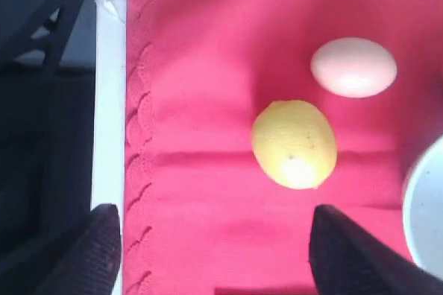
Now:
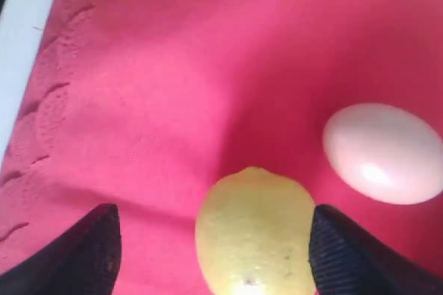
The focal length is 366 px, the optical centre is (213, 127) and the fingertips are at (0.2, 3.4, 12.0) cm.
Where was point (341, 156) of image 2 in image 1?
[324, 77]
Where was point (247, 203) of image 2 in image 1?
[276, 117]
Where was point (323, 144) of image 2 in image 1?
[312, 74]
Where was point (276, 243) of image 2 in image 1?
[300, 131]
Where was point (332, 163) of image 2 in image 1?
[321, 83]
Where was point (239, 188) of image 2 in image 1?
[270, 113]
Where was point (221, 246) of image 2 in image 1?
[269, 145]
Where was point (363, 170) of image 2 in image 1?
[339, 80]
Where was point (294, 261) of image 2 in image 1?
[313, 138]
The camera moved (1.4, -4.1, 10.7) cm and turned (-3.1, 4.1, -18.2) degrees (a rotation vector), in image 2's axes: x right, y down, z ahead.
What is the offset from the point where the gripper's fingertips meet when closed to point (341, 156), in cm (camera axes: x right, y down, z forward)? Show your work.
Match in image 1: (324, 77)
Lens distortion: small
Without the rotation = (324, 77) rotated by (3.1, -4.1, 18.2) degrees = (310, 91)
Disparity in y = 91 - 156 = -65 px
Pixels from centre = 91 - 127 = -36 px
Depth = (focal length × move down - pixels from centre × move ahead) / disparity = (366 × (-4.1) - (-36) × 10.7) / (-65) = (-1500.6 - (-385.2)) / (-65) = -1115.4 / (-65) = 17.2 cm
Right of the camera = (x - centre x) × depth / focal length = (341 - 213) × 17.2 / 366 = 6.0 cm
Down from the camera = (y - centre y) × depth / focal length = (156 - 127) × 17.2 / 366 = 1.4 cm
From the fingertips = (right, down, depth) - fingertips = (6.0, 1.4, 17.2) - (0.2, 3.4, 12.0) = (5.8, -2.0, 5.2) cm
Is that point where the fingertips would close? no
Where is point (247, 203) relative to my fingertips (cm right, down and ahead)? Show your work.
Match in image 1: (276, 117)
Lens distortion: small
Without the rotation = (276, 117) rotated by (3.1, -4.1, 18.2) degrees = (253, 114)
Disparity in y = 114 - 203 = -89 px
Pixels from centre = 114 - 127 = -13 px
Depth = (focal length × move down - pixels from centre × move ahead) / disparity = (366 × (-4.1) - (-13) × 10.7) / (-89) = (-1500.6 - (-139.1)) / (-89) = -1361.5 / (-89) = 15.3 cm
Right of the camera = (x - centre x) × depth / focal length = (247 - 213) × 15.3 / 366 = 1.4 cm
Down from the camera = (y - centre y) × depth / focal length = (203 - 127) × 15.3 / 366 = 3.2 cm
From the fingertips = (right, down, depth) - fingertips = (1.4, 3.2, 15.3) - (0.2, 3.4, 12.0) = (1.2, -0.2, 3.3) cm
Is that point where the fingertips would close? no
